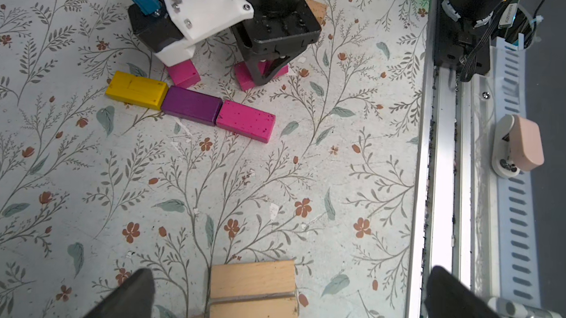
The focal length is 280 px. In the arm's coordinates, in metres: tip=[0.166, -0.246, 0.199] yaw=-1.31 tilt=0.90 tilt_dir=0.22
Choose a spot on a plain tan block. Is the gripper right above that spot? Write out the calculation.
Plain tan block: at (270, 316)
Where the gripper would land: (279, 267)
Offset right in the image ≈ -0.008 m
Offset up in the image ≈ -0.035 m
Image right, in the arm's axes = (cos(yaw), sin(yaw)) = (cos(-1.31), sin(-1.31)) = (0.258, -0.966)
Image up, in the arm's axes = (-sin(yaw), cos(yaw)) = (0.966, 0.258)
Move = offset right × image right + offset up × image up = -0.008 × (0.258, -0.966) + (-0.035) × (0.966, 0.258) = (-0.036, -0.001) m
New position = tip + move = (0.166, -0.246) + (-0.036, -0.001) = (0.130, -0.247) m
Length of the move = √((-0.036)² + (-0.001)²) = 0.036 m
Lined up (within 0.02 m)? 0.036 ≥ 0.02, so no
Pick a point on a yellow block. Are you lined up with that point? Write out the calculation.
Yellow block: at (144, 91)
Where the gripper would land: (279, 267)
Offset right in the image ≈ -0.150 m
Offset up in the image ≈ 0.164 m
Image right, in the arm's axes = (cos(yaw), sin(yaw)) = (cos(-1.31), sin(-1.31)) = (0.258, -0.966)
Image up, in the arm's axes = (-sin(yaw), cos(yaw)) = (0.966, 0.258)
Move = offset right × image right + offset up × image up = -0.150 × (0.258, -0.966) + 0.164 × (0.966, 0.258) = (0.120, 0.187) m
New position = tip + move = (0.166, -0.246) + (0.120, 0.187) = (0.286, -0.059) m
Length of the move = √(0.120² + 0.187²) = 0.222 m
Lined up (within 0.02 m)? 0.222 ≥ 0.02, so no
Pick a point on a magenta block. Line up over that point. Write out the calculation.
Magenta block: at (240, 119)
Where the gripper would land: (279, 267)
Offset right in the image ≈ -0.043 m
Offset up in the image ≈ 0.136 m
Image right, in the arm's axes = (cos(yaw), sin(yaw)) = (cos(-1.31), sin(-1.31)) = (0.258, -0.966)
Image up, in the arm's axes = (-sin(yaw), cos(yaw)) = (0.966, 0.258)
Move = offset right × image right + offset up × image up = -0.043 × (0.258, -0.966) + 0.136 × (0.966, 0.258) = (0.120, 0.077) m
New position = tip + move = (0.166, -0.246) + (0.120, 0.077) = (0.286, -0.169) m
Length of the move = √(0.120² + 0.077²) = 0.143 m
Lined up before the move (within 0.02 m)? 0.143 ≥ 0.02, so no
